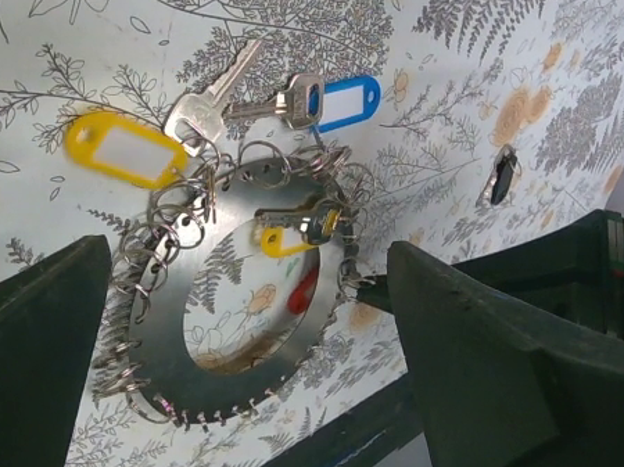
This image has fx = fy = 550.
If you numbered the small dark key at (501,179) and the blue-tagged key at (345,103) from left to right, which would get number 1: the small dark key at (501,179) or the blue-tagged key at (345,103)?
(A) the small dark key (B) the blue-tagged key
(B) the blue-tagged key

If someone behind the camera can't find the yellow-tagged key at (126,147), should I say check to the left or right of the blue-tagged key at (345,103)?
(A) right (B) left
(B) left

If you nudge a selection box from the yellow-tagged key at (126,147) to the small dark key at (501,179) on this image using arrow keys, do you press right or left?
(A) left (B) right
(B) right

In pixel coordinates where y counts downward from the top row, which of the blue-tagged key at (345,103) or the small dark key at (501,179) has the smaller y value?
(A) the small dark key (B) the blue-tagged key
(B) the blue-tagged key

